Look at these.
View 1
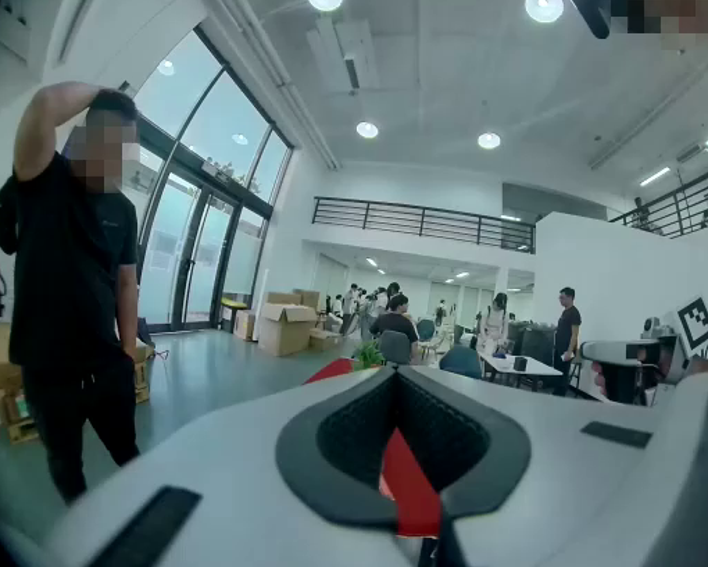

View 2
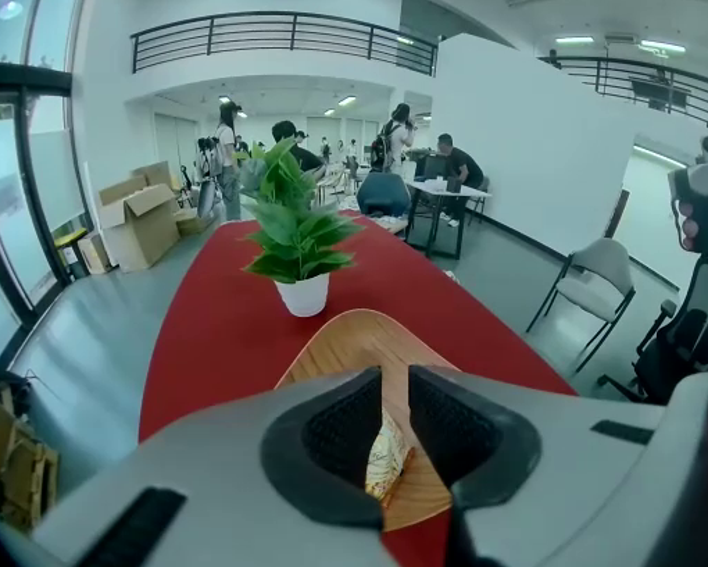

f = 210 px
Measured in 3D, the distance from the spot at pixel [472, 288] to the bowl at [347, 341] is 5.9 feet.
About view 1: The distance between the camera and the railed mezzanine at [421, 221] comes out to 16.5 feet.
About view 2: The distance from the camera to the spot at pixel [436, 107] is 11.5 feet.
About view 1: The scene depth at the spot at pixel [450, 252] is 15.6 feet.
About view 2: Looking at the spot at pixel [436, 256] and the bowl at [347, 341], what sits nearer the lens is the bowl at [347, 341].
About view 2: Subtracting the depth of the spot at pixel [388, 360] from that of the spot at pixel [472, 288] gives 4.7 feet.
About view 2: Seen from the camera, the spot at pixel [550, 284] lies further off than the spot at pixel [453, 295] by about 4.2 feet.
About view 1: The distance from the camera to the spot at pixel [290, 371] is 9.3 feet.
